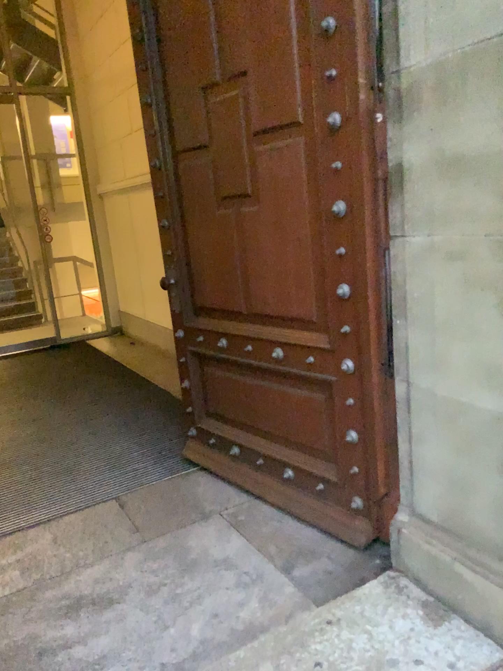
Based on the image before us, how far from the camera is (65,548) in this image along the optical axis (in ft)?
8.07

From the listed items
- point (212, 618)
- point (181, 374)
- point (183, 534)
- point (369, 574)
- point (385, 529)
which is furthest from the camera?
point (181, 374)

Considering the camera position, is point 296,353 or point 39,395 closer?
point 296,353

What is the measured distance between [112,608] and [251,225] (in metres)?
1.62

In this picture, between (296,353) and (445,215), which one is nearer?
(445,215)

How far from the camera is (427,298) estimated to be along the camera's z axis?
1.80 meters

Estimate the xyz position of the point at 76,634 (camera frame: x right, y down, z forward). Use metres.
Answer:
(-0.61, 1.07, 1.94)

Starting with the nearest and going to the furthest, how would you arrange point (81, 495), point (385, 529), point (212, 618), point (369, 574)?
point (212, 618) < point (369, 574) < point (385, 529) < point (81, 495)

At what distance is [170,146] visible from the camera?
280 centimetres

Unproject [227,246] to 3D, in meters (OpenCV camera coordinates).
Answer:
(-0.11, -0.38, 2.62)

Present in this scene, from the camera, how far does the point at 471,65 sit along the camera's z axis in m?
1.50

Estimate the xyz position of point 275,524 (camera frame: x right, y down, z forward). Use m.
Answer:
(0.11, 0.88, 2.50)

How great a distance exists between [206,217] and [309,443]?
1173 mm

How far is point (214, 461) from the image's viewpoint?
9.84 feet

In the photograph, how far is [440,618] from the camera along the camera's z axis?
1.83 metres

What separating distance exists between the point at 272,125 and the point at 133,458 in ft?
6.79

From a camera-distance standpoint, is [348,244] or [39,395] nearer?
[348,244]

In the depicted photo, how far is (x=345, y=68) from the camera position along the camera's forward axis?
190 cm

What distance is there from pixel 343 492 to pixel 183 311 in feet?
4.20

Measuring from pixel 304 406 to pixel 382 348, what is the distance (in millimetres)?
562

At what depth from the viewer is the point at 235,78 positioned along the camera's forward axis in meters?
2.32

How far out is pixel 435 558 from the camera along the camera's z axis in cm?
191

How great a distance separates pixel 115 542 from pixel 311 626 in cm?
101
